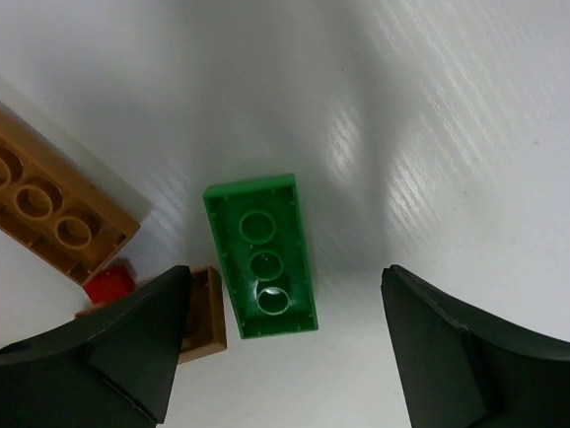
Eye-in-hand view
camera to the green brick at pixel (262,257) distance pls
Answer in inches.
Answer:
5.8
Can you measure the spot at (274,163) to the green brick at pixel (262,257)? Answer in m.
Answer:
0.036
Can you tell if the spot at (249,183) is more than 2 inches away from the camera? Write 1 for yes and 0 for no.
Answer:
1
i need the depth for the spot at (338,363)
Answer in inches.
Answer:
7.0
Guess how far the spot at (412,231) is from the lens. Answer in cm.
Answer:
15.1
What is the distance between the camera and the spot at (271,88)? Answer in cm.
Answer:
12.9
